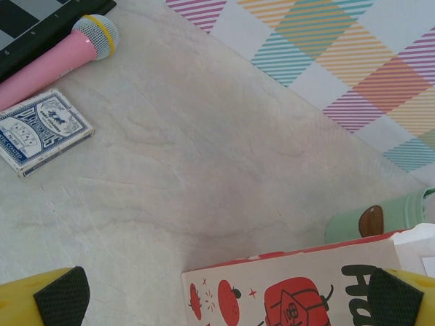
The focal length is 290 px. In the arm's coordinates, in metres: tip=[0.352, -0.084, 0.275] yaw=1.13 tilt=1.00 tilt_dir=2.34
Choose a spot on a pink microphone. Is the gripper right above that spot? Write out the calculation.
Pink microphone: pixel (55, 62)
Spot straight below the gripper: (108, 303)
Gap right in the image ≈ -0.105 m
Gap up in the image ≈ 0.251 m
Image right, in the arm's axes = (cos(yaw), sin(yaw)) = (cos(1.13), sin(1.13)) = (0.427, 0.904)
Image up, in the arm's axes = (-sin(yaw), cos(yaw)) = (-0.904, 0.427)
Move = gap right × image right + gap up × image up = -0.105 × (0.427, 0.904) + 0.251 × (-0.904, 0.427) = (-0.272, 0.012) m
New position = tip + move = (0.352, -0.084) + (-0.272, 0.012) = (0.080, -0.072) m
Distance to move = √((-0.272)² + 0.012²) = 0.272 m
Lined up (within 0.02 m)? 0.272 ≥ 0.02, so no
